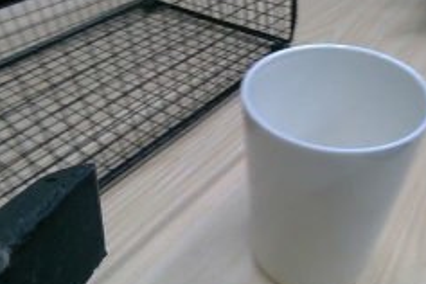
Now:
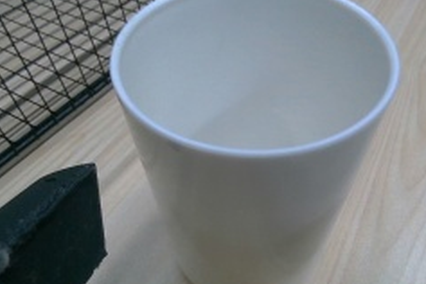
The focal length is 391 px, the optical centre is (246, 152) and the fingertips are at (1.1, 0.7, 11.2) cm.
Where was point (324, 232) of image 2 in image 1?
[373, 239]
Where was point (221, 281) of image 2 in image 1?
[294, 265]
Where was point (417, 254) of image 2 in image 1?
out of view
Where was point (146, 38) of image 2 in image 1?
[256, 83]
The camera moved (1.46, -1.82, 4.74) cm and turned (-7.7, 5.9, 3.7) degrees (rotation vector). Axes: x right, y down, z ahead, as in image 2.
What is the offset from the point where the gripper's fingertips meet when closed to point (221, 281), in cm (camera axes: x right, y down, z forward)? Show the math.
Match in image 1: (294, 265)
Lens distortion: small
Without the rotation = (294, 265) rotated by (7.7, -5.9, -3.7) degrees = (258, 207)
Disparity in y = 207 - 281 = -74 px
Pixels from centre = 207 - 152 = 55 px
Depth = (focal length · move down - pixels from centre · move ahead) / disparity = (391 · (-1.82) - 55 · 4.74) / (-74) = (-711.62 - 260.7) / (-74) = -972.32 / (-74) = 13.1 cm
Right of the camera = (x - centre x) · depth / focal length = (221 - 246) · 13.1 / 391 = -0.8 cm
Down from the camera = (y - centre y) · depth / focal length = (281 - 152) · 13.1 / 391 = 4.3 cm
Offset = (right, down, depth) - fingertips = (-0.8, 4.3, 13.1) - (1.1, 0.7, 11.2) = (-1.9, 3.6, 1.9) cm
Would the fingertips close on that exact spot? no
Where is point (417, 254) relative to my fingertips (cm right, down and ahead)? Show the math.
Match in image 1: out of view, so can't triangulate
Depth by eye ≈ 17.1 cm
Right of the camera = (x - centre x) · depth / focal length = (417 - 246) · 17.1 / 391 = 7.5 cm
Down from the camera = (y - centre y) · depth / focal length = (254 - 152) · 17.1 / 391 = 4.5 cm
Offset = (right, down, depth) - fingertips = (7.5, 4.5, 17.1) - (1.1, 0.7, 11.2) = (6.4, 3.8, 5.9) cm
Would the fingertips close on that exact spot? no
